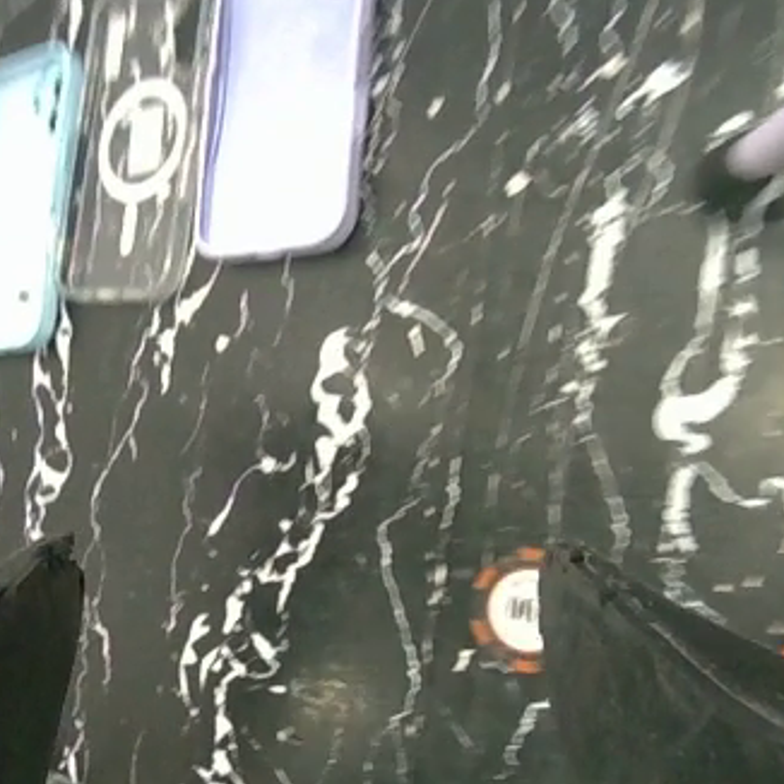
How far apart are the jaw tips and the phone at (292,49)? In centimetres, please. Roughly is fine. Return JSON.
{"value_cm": 30}
